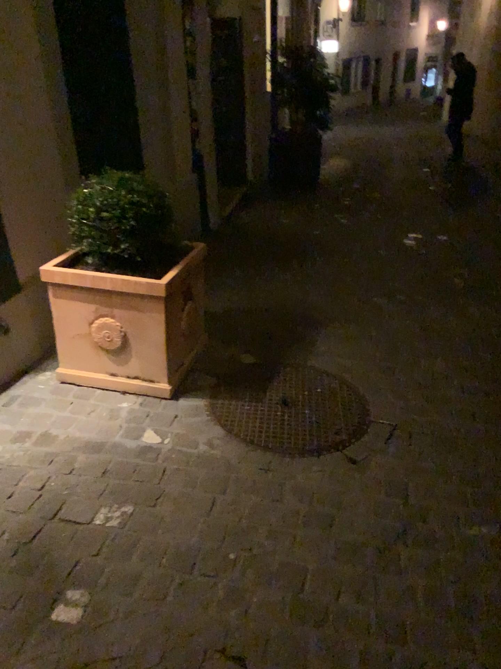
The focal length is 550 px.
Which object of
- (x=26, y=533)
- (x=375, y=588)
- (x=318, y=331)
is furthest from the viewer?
(x=318, y=331)

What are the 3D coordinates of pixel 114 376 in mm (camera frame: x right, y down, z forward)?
(-600, 218, 2455)

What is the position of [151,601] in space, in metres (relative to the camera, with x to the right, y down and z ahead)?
(-0.27, 0.76, 1.53)

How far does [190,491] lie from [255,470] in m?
0.26

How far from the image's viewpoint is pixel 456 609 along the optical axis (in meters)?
1.51

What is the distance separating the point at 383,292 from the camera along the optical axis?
3.64 meters

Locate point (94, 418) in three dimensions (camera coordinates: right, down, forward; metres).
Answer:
(-0.65, 0.38, 2.30)

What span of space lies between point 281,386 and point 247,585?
44.0 inches

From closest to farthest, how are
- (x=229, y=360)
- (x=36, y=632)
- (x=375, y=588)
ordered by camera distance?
1. (x=36, y=632)
2. (x=375, y=588)
3. (x=229, y=360)

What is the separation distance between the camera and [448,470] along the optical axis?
2041 mm

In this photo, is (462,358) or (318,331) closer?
(462,358)

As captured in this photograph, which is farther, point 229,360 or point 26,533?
point 229,360

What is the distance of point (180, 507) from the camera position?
1.85m

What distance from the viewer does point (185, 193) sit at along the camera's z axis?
434cm

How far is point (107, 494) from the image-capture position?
74.4 inches

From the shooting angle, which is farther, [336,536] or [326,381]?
[326,381]

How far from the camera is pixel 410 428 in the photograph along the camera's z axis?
229 cm

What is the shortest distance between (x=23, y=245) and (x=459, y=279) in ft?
9.33

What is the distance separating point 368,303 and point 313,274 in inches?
24.5

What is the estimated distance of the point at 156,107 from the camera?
13.2 ft

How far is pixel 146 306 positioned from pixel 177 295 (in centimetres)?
18

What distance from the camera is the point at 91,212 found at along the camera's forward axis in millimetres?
2254

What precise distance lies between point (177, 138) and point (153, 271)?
7.39 ft
